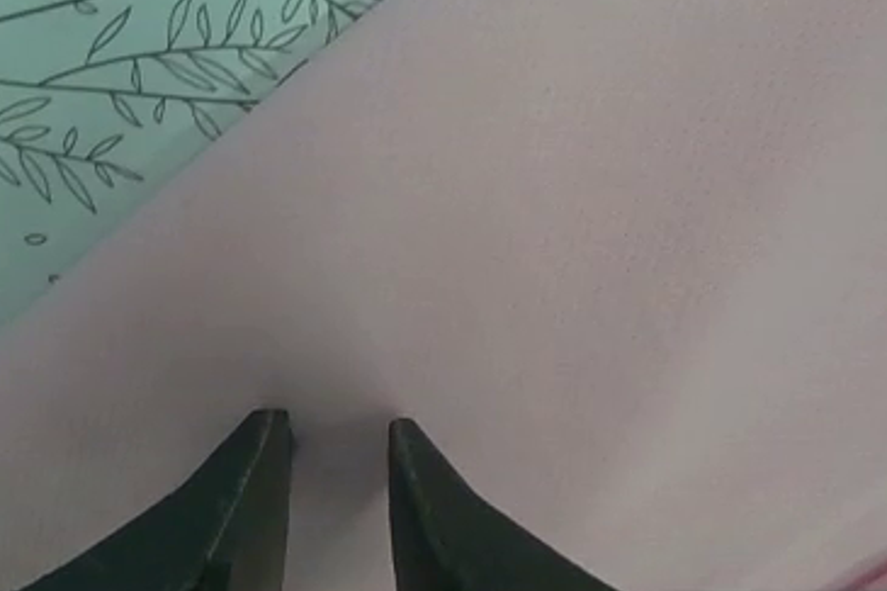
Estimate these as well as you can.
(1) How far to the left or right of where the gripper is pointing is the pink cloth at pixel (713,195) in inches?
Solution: right: 2.2
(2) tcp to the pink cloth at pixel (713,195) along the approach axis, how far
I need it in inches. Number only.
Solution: 0.9
